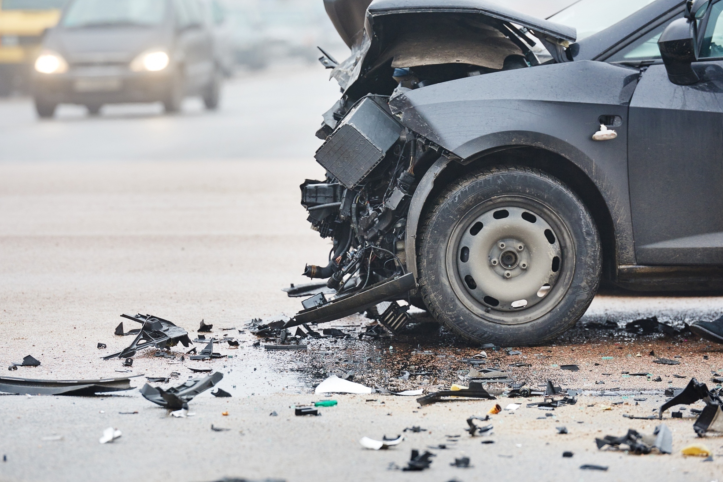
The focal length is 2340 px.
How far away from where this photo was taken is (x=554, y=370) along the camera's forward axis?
10555 mm

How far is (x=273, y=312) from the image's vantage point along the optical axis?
1332 cm

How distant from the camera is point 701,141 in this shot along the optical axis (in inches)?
428

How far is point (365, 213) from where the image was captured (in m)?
11.7

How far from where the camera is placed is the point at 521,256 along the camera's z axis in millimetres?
11169

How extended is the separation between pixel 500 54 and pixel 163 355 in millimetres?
2198

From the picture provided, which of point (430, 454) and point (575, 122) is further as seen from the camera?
point (575, 122)

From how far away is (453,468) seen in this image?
25.6 ft

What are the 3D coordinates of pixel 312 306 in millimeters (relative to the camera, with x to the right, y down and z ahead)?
(-243, 327, 11686)

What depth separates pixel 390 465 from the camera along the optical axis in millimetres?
7880

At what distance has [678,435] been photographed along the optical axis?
8551 millimetres

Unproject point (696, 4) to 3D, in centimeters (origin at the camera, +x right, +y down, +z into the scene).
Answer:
(156, -111, 1096)

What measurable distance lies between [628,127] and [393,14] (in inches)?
48.3

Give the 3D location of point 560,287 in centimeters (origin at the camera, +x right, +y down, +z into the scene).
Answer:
(95, 22, 1115)

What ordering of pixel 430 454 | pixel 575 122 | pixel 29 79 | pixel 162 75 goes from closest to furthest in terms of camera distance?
pixel 430 454, pixel 575 122, pixel 162 75, pixel 29 79

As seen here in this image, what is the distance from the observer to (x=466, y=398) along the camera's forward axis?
9.56 metres

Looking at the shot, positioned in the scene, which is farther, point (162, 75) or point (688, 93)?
point (162, 75)

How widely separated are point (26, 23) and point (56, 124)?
1086cm

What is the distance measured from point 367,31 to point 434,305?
4.69 feet

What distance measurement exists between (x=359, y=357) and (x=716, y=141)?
6.42 ft

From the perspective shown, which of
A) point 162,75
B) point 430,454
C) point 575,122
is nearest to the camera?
point 430,454

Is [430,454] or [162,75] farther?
[162,75]

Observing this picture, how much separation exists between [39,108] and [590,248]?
31.2 m
